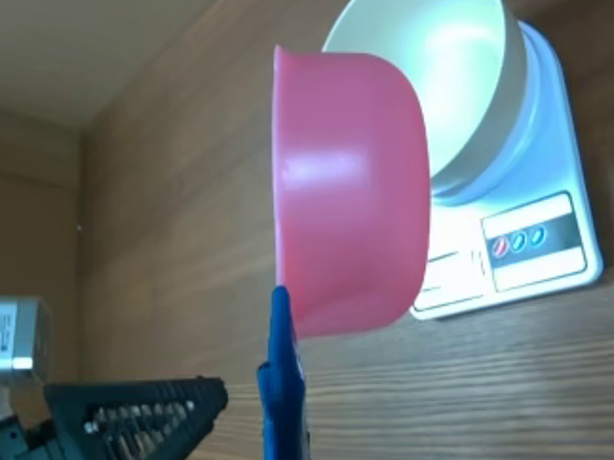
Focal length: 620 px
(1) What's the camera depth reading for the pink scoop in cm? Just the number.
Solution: 13.6
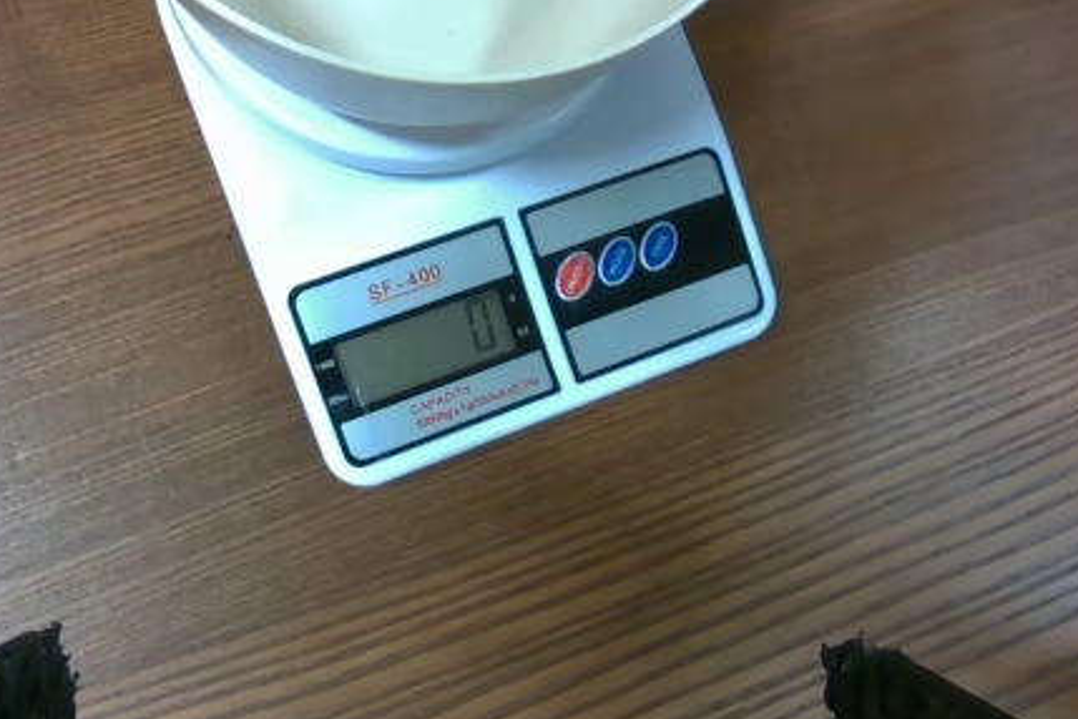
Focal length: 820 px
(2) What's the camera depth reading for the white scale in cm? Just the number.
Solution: 24.4
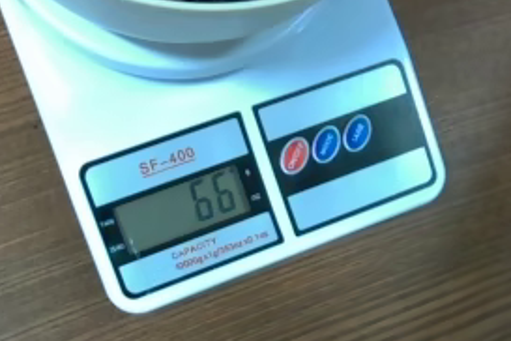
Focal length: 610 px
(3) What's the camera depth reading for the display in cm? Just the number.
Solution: 24.1
